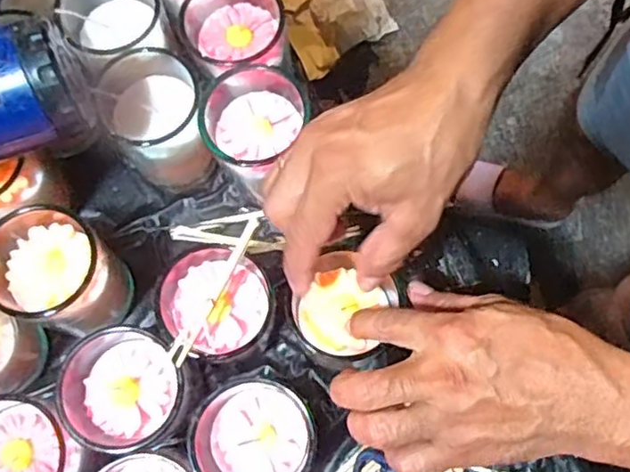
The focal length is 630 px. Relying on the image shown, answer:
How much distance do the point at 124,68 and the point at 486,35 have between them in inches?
10.10

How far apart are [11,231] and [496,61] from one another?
1.036 ft

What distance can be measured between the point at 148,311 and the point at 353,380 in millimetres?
205

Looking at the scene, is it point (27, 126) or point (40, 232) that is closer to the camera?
point (27, 126)

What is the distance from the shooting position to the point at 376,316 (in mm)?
371

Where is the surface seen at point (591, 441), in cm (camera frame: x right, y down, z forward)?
(14.1, 10.5, 31.2)

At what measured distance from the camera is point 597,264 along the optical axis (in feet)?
3.973

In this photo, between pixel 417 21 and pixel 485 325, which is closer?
pixel 485 325

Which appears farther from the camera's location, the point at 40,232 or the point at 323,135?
the point at 40,232

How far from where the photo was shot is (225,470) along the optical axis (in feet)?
1.267

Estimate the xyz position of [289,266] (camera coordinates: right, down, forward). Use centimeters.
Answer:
(-1.4, 1.8, 35.5)

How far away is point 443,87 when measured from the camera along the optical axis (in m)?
0.323

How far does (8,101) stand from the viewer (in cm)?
36.4

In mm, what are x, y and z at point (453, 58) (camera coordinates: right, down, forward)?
(72, -92, 329)

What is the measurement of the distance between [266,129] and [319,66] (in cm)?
90.8

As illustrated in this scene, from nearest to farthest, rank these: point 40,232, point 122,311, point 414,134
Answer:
point 414,134, point 40,232, point 122,311

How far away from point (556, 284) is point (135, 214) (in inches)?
36.55

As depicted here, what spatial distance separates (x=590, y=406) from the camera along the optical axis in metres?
0.312

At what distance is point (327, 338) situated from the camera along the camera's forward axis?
16.12 inches

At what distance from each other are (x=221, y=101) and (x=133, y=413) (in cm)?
22.0

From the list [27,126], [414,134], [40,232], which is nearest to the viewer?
[414,134]

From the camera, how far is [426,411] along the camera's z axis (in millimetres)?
328

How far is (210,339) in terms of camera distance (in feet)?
1.312
